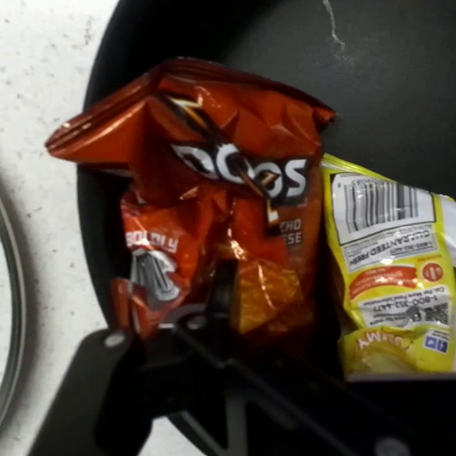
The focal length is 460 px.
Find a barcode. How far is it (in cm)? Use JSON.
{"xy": [381, 201], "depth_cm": 20.0}
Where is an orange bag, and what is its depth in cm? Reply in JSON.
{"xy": [209, 128], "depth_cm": 16.3}
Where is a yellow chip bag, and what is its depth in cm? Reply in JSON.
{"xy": [415, 242], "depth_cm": 18.3}
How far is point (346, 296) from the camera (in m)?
0.199
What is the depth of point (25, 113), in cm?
23.1
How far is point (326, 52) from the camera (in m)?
0.221
